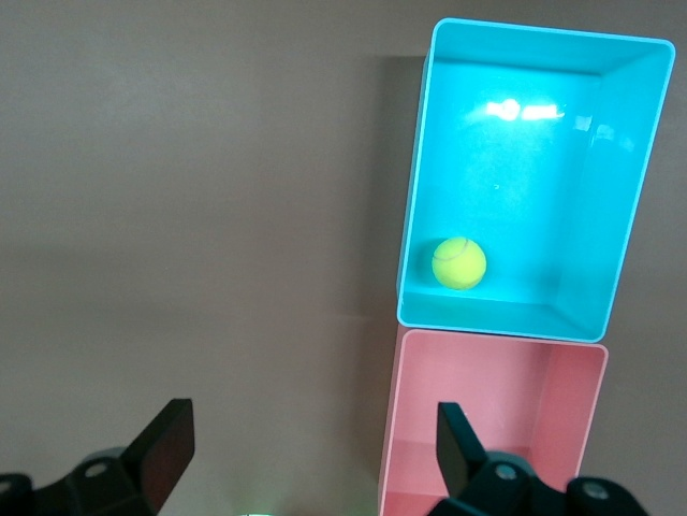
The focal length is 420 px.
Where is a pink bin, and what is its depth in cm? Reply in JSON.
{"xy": [526, 392], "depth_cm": 59.9}
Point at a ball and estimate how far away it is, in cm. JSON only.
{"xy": [458, 260], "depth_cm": 49.8}
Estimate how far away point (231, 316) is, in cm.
57.9
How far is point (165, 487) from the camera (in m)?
0.126
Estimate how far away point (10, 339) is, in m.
0.591
